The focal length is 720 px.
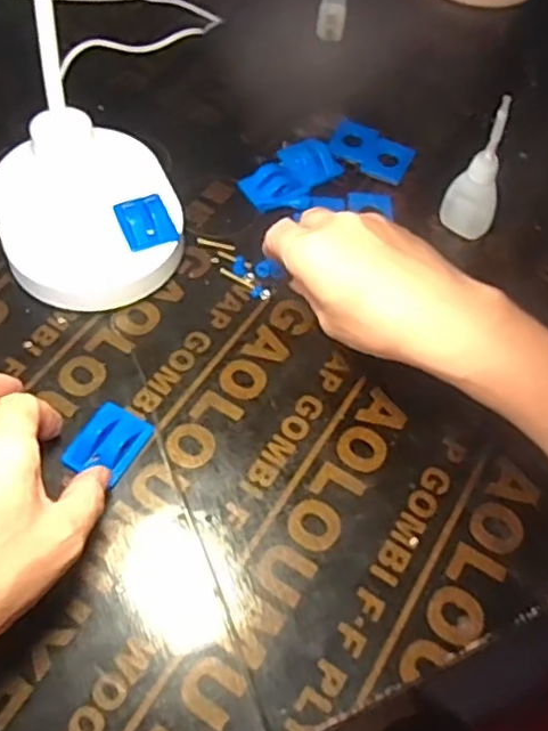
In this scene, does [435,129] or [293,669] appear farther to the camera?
[435,129]

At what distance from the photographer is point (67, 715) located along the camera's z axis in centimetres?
33.3

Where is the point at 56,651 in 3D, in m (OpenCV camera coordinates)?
(-0.104, 0.136, 0.347)

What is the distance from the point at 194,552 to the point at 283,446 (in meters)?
0.079

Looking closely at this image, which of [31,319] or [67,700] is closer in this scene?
[67,700]

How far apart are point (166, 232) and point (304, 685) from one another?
277 millimetres

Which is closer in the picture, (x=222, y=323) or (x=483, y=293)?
(x=483, y=293)

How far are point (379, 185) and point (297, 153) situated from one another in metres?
0.068

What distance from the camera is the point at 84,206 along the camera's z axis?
469 mm

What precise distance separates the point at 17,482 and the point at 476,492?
244 mm

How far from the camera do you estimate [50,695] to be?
1.105ft

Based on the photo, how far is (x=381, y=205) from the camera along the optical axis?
52.1 centimetres

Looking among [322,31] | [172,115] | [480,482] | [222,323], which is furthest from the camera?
[322,31]

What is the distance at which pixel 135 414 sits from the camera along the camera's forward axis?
417mm

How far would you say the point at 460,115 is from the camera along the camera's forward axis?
1.949ft

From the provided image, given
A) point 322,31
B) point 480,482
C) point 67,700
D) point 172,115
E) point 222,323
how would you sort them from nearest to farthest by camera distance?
point 67,700
point 480,482
point 222,323
point 172,115
point 322,31

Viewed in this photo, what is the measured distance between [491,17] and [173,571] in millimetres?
592

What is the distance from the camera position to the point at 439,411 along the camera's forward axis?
0.435 metres

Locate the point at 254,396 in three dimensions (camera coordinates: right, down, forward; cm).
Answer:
(-1.2, 1.8, 43.3)

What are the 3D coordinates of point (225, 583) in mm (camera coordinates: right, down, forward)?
(-25, 110, 370)

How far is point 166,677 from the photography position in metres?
0.346

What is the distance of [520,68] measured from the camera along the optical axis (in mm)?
618

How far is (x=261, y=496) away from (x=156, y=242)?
17.8cm
